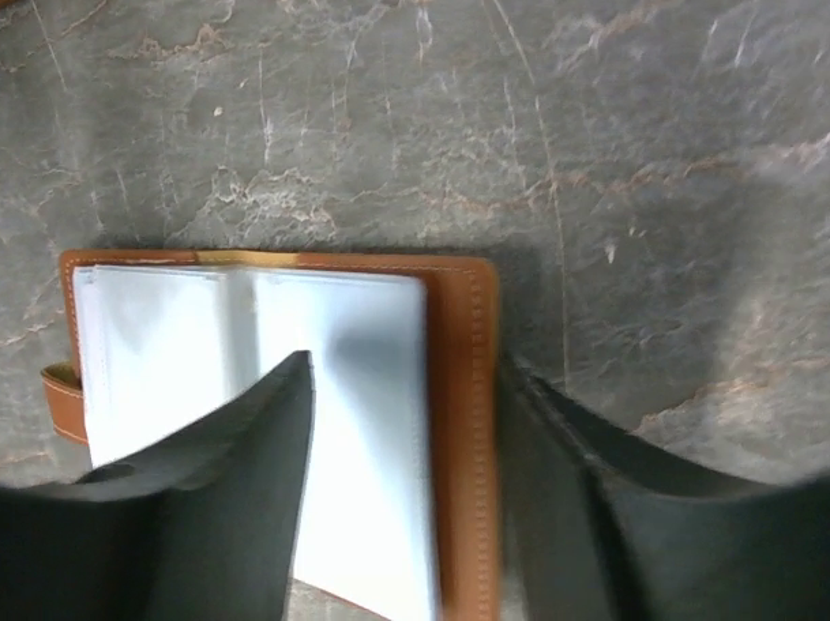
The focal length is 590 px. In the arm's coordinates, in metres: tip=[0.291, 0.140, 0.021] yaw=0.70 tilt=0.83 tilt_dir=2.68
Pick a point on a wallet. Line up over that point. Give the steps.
Wallet: at (458, 279)
Going straight down, the gripper lands at: (403, 362)
Offset right in the image ≈ 0.014 m
Offset up in the image ≈ 0.022 m
Image right, in the arm's axes = (cos(yaw), sin(yaw)) = (cos(0.70), sin(0.70)) = (0.765, 0.644)
Image up, in the arm's axes = (-sin(yaw), cos(yaw)) = (-0.644, 0.765)
Move = offset right × image right + offset up × image up = 0.014 × (0.765, 0.644) + 0.022 × (-0.644, 0.765) = (-0.003, 0.026) m
Target = tip + move = (0.291, 0.140) + (-0.003, 0.026) = (0.288, 0.166) m
Distance to move = √((-0.003)² + 0.026²) = 0.026 m
Lined up already (within 0.02 m)? 0.026 ≥ 0.02, so no
